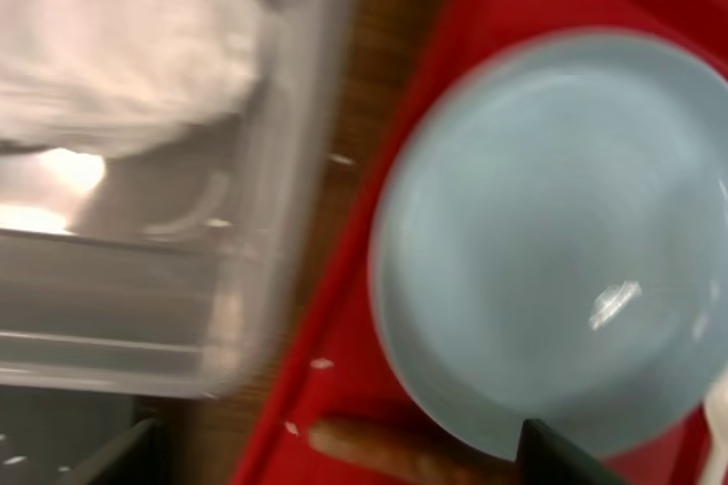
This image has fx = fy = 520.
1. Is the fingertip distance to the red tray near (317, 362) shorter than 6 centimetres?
nope
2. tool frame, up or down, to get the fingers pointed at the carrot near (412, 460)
down
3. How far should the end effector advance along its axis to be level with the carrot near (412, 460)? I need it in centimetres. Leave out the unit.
9.5
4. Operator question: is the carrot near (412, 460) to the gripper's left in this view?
nope
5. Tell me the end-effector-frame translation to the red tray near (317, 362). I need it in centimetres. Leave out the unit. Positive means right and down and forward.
[-1.4, 7.0, 11.8]
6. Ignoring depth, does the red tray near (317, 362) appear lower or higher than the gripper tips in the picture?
higher
